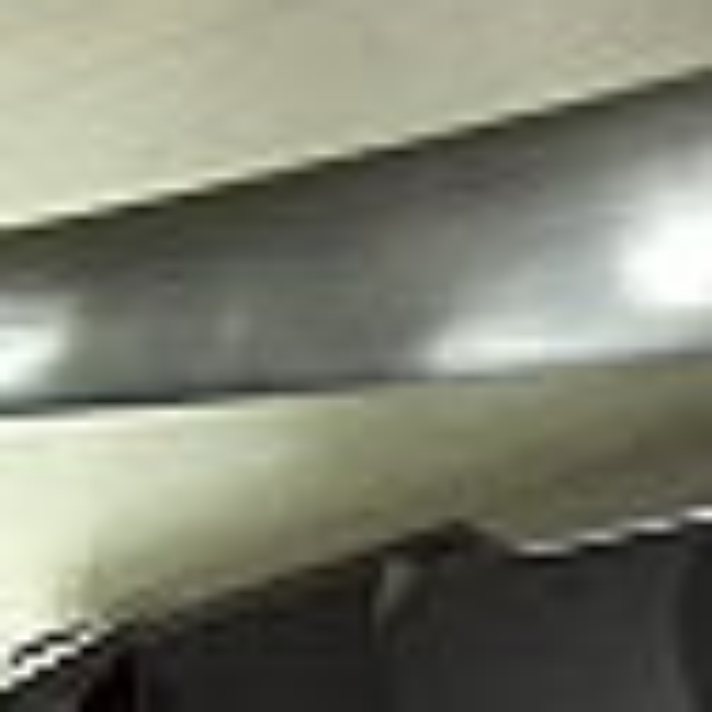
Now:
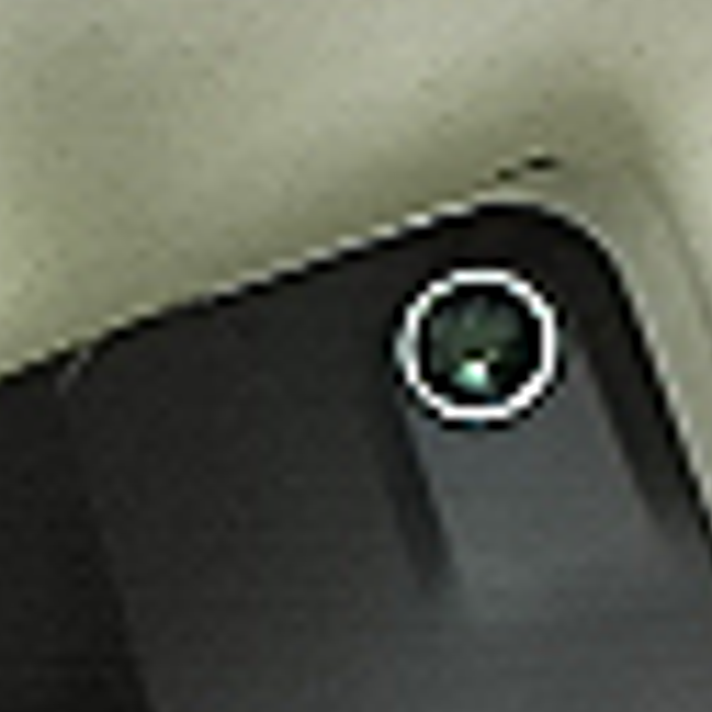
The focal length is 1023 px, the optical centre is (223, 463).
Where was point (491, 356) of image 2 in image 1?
out of view
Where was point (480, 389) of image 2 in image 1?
out of view
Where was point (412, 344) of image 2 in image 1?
out of view
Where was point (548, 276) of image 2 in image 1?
out of view
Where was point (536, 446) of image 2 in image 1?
out of view
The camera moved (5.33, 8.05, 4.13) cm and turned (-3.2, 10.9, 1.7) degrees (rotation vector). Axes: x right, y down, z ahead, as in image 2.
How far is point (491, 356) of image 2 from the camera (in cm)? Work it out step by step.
Same point in image 1: out of view, so can't triangulate
Estimated depth: about 36.4 cm
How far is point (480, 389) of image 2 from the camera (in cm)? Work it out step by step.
Same point in image 1: out of view, so can't triangulate
Estimated depth: about 36.8 cm
